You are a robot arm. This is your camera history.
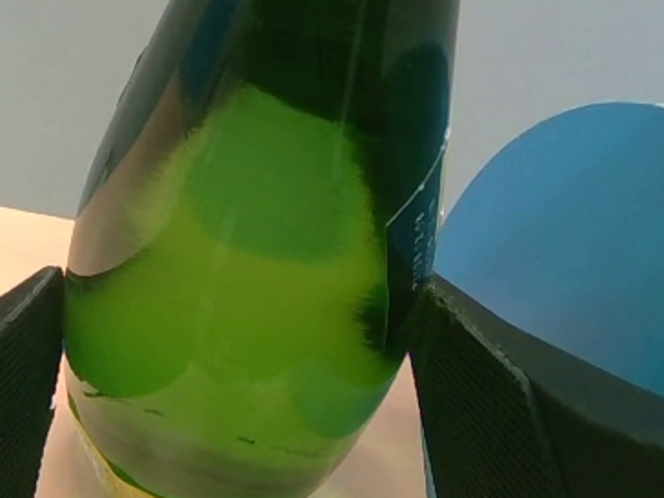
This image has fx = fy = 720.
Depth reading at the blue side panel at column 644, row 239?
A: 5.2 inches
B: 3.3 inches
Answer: A: 5.2 inches
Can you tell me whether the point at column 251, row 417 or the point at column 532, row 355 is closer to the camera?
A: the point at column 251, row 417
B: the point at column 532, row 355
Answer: B: the point at column 532, row 355
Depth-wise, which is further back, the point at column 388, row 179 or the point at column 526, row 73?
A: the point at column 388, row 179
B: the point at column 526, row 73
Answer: B: the point at column 526, row 73
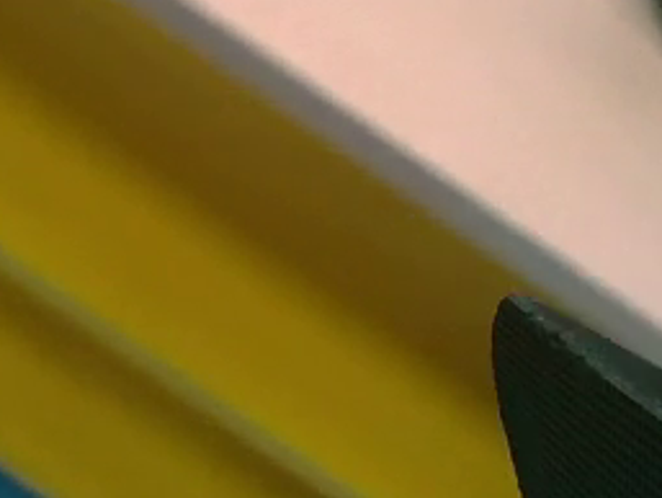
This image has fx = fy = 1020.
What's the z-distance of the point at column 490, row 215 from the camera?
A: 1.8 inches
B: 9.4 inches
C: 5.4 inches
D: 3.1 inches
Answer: B: 9.4 inches
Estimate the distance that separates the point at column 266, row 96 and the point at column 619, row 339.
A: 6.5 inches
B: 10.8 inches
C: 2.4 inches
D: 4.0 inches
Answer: D: 4.0 inches
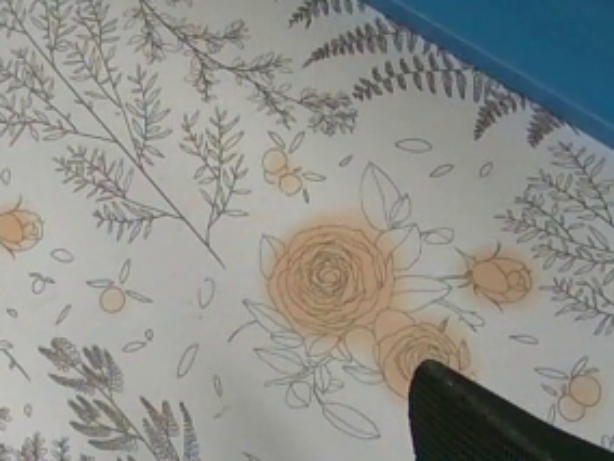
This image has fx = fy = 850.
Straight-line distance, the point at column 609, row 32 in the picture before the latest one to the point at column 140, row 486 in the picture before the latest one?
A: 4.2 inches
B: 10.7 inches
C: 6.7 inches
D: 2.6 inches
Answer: B: 10.7 inches
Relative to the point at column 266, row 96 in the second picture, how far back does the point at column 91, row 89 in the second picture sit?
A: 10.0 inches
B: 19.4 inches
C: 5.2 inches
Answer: C: 5.2 inches
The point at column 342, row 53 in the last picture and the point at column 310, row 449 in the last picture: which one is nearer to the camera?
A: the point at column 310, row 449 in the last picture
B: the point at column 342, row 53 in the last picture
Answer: A: the point at column 310, row 449 in the last picture
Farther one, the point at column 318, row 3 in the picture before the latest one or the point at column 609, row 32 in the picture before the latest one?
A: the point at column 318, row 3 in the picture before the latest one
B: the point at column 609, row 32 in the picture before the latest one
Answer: B: the point at column 609, row 32 in the picture before the latest one
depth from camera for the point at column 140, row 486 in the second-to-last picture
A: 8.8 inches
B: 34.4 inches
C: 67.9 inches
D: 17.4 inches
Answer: D: 17.4 inches
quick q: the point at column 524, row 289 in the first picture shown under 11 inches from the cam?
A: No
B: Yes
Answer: B: Yes
